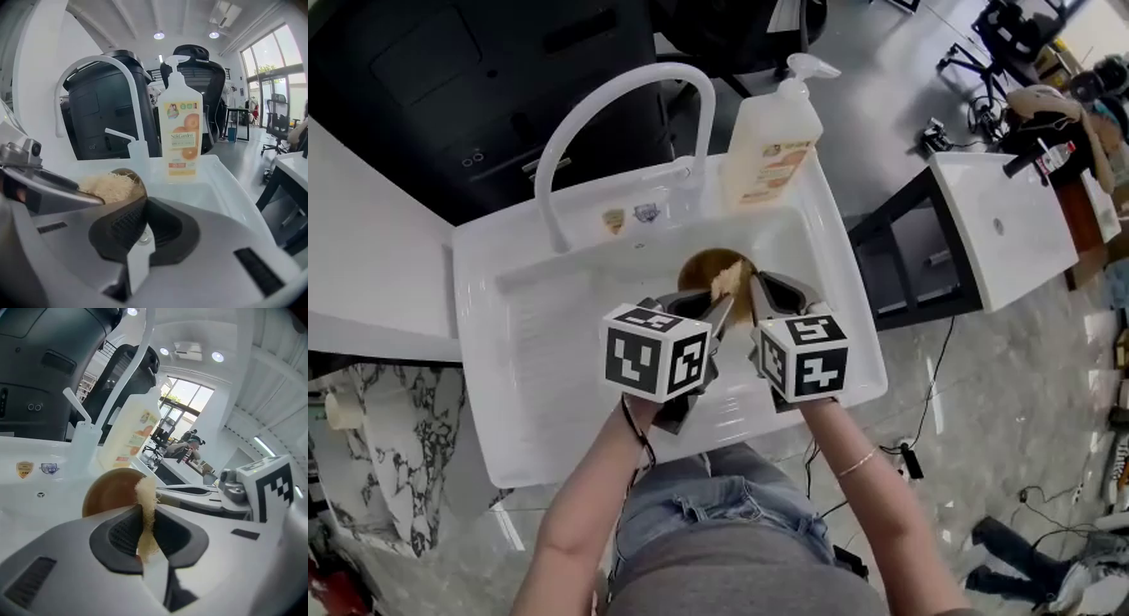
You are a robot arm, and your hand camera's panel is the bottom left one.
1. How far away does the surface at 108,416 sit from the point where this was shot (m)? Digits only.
0.574
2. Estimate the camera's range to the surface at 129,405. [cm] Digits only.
20.0
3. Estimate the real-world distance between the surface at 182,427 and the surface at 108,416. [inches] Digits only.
193.6
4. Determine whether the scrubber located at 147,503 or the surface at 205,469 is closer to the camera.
scrubber located at 147,503
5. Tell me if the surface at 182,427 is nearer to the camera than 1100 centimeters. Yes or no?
Yes
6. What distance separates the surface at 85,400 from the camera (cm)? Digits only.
44.6
